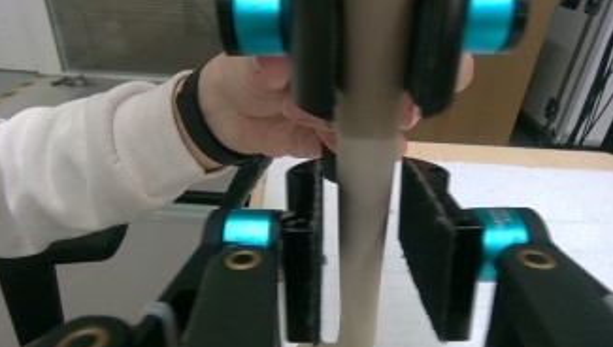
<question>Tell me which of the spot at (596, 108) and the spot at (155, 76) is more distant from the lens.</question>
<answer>the spot at (155, 76)</answer>
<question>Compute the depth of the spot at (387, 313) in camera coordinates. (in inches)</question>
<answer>13.1 inches</answer>
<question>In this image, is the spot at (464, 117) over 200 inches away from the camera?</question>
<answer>nope</answer>
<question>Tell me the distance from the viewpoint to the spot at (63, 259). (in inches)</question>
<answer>18.0 inches</answer>
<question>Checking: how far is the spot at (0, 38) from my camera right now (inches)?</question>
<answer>103.6 inches</answer>
